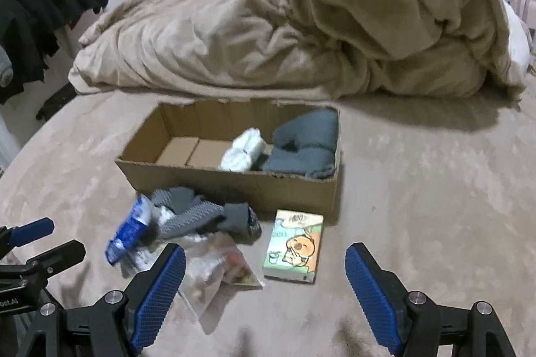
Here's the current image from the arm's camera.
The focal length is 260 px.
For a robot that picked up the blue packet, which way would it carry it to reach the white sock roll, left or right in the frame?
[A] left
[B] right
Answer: B
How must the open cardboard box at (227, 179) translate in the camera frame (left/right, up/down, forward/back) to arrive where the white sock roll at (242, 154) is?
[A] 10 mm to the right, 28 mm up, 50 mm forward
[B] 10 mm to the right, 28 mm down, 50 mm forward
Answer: A
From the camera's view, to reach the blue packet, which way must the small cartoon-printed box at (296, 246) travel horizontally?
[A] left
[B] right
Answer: A
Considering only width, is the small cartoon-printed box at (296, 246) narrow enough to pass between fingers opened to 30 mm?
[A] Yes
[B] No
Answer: B
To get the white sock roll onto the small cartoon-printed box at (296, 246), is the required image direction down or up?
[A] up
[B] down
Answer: B
